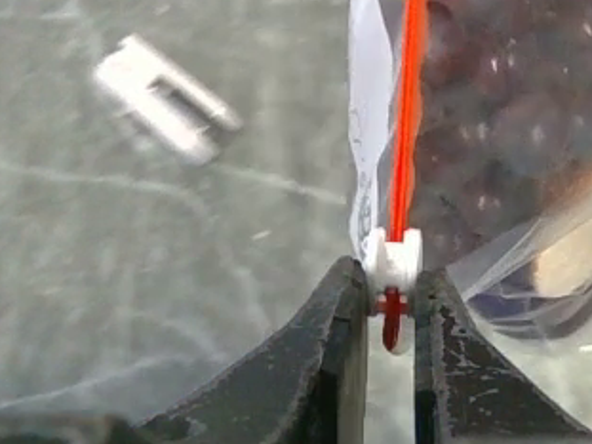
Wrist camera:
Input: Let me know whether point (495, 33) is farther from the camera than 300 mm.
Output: no
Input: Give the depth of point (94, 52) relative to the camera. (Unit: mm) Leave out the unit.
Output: 595
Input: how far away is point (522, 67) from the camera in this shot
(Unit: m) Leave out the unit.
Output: 0.194
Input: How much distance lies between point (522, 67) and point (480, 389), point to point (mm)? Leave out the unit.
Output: 124
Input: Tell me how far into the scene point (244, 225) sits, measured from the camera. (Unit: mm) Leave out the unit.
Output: 502
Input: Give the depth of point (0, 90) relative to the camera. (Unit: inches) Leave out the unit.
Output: 24.2
